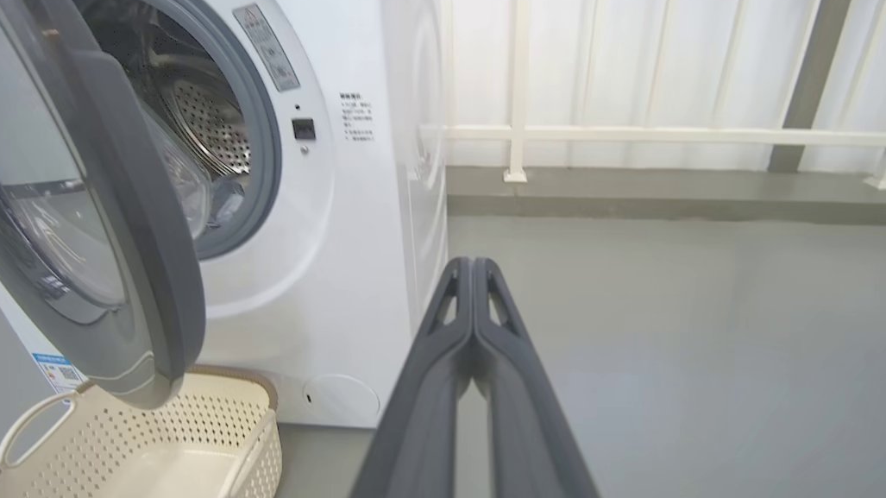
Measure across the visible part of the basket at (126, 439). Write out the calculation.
True size ≈ 29.5 cm
Edges: (3, 439), (279, 439)
Size in the image = 279 - 3 = 276 px
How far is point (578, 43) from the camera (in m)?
1.130
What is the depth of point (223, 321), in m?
0.511
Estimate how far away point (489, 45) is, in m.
1.123
